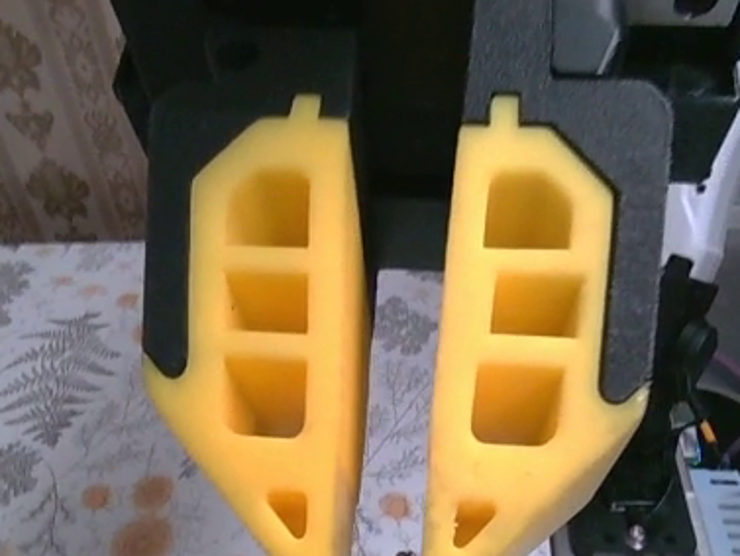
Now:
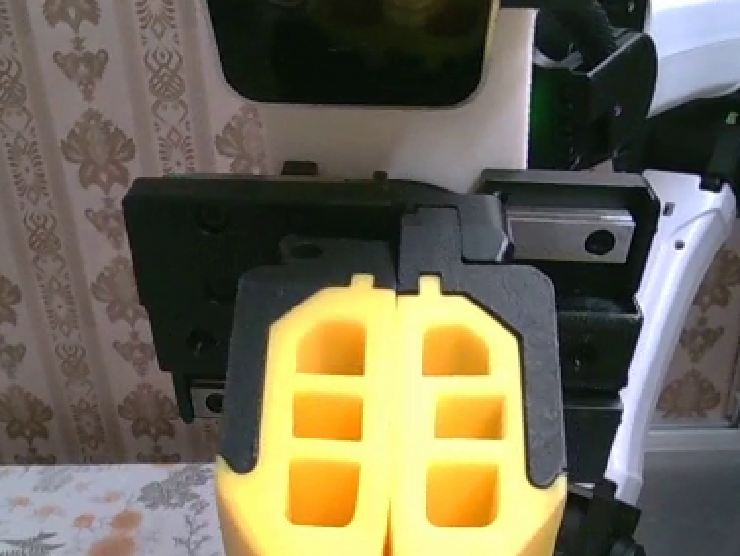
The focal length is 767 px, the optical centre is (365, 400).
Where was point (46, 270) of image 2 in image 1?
[64, 24]
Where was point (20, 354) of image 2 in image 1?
[48, 123]
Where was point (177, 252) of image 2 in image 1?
moved
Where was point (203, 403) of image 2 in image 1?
moved
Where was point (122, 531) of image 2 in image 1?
hidden
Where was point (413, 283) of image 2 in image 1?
moved
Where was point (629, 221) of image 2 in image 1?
moved
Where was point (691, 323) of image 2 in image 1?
out of view
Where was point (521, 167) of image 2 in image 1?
out of view
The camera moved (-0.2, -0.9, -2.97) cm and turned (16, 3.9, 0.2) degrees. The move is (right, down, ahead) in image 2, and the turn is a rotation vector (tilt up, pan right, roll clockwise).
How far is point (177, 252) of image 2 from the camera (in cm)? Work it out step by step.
In image 1: it moved, so can't triangulate
Depth by eye ≈ 14.3 cm
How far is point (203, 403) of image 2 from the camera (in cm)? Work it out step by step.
In image 1: it moved, so can't triangulate
Depth by eye ≈ 17.7 cm
